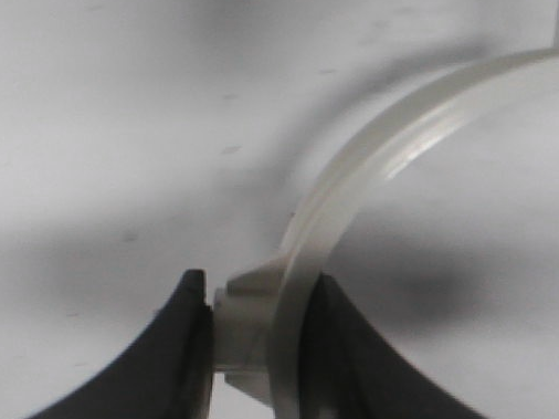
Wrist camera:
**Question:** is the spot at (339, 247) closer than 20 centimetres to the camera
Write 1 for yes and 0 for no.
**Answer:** 1

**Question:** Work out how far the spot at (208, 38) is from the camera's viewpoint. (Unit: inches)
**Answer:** 5 inches.

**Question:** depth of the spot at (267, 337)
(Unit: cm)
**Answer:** 12 centimetres.

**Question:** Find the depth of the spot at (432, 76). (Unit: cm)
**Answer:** 14 centimetres.

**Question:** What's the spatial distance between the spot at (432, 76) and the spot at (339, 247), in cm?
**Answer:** 5 centimetres.

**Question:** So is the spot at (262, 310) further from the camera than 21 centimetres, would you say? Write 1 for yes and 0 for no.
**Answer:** 0

